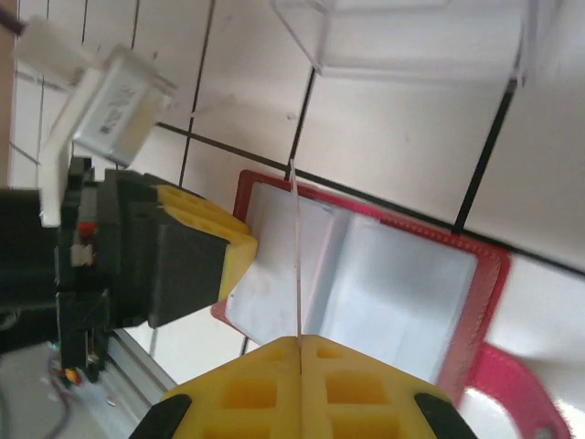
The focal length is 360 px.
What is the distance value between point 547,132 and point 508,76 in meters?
0.027

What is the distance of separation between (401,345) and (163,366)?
226mm

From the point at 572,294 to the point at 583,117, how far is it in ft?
0.216

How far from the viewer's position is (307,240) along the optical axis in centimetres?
20.0

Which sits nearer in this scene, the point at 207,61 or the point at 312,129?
the point at 312,129

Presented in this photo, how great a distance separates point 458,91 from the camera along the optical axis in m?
0.156

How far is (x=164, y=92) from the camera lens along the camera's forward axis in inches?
5.93

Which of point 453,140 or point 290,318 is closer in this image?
point 453,140

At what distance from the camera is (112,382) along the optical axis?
0.365 metres

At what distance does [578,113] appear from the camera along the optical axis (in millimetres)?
132

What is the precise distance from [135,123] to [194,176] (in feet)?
0.397

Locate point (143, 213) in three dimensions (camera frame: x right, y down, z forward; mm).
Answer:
(-68, -5, 166)

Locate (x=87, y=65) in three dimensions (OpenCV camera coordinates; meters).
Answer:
(-0.087, -0.067, 0.151)

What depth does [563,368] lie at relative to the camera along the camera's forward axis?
0.455 feet

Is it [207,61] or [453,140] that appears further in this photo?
[207,61]

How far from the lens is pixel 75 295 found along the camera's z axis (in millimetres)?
140

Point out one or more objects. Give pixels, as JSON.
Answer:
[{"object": "thin clear sheet", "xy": [297, 256]}]

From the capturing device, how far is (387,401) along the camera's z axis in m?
0.062
